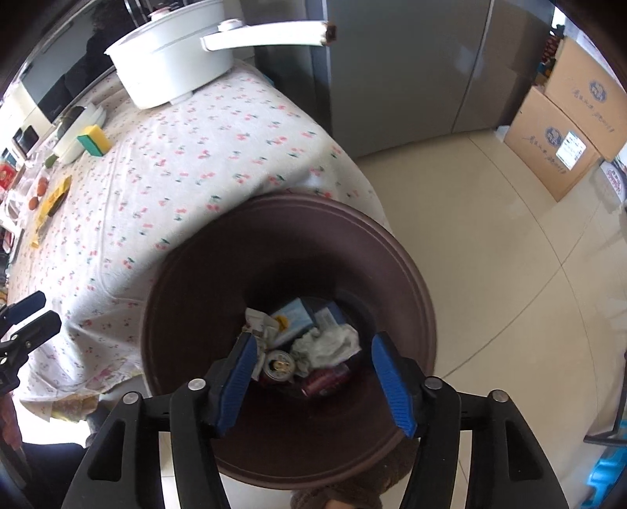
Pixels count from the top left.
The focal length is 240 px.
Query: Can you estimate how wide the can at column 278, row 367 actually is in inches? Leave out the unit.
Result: 1.9
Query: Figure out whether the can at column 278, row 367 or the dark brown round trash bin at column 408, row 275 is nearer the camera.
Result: dark brown round trash bin
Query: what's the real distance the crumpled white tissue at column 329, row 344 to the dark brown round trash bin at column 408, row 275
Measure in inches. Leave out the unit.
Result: 8.9
